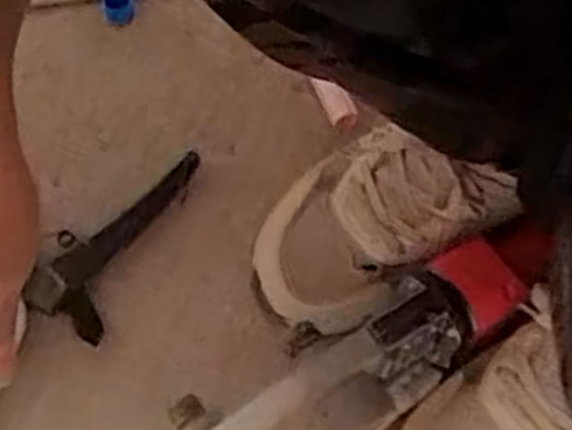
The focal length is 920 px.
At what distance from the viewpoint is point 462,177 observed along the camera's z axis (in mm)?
546

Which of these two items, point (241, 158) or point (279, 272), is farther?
point (241, 158)

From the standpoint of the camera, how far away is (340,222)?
0.58 metres

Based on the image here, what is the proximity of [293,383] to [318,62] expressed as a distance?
17.3 cm

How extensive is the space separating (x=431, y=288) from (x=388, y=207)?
0.06m

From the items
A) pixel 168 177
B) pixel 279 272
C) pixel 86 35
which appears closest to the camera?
pixel 279 272

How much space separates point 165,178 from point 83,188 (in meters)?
0.06

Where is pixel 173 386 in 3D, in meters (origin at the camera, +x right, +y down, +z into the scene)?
(-0.074, 0.112, 0.601)

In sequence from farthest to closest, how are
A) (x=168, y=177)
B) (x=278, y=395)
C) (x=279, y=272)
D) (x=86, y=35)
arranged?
1. (x=86, y=35)
2. (x=168, y=177)
3. (x=279, y=272)
4. (x=278, y=395)

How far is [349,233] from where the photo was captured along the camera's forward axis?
580 mm

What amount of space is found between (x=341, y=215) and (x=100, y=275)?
170 mm

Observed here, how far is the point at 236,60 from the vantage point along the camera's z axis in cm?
71.8

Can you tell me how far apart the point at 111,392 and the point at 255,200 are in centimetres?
17.1

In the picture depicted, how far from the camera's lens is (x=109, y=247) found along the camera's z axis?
24.90 inches

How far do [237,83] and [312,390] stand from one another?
0.29 m

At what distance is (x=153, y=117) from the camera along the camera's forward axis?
700 millimetres

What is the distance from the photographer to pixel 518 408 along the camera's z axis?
0.53 m

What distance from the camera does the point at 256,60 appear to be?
2.328 ft

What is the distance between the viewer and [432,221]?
1.827 ft

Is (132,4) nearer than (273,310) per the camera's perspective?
No

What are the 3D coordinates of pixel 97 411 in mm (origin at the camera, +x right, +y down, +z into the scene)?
(-121, 126, 582)

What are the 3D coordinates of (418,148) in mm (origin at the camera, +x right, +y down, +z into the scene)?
(81, -40, 566)

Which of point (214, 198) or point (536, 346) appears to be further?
point (214, 198)
